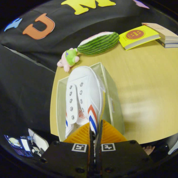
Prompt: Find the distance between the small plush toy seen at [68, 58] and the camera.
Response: I'd say 47.8 cm.

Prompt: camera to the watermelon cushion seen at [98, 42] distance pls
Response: Somewhere near 37.1 cm.

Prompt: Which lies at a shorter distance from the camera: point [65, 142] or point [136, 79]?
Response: Point [65, 142] is the nearer one.

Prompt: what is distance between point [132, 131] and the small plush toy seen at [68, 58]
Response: Best guess: 56.9 cm.

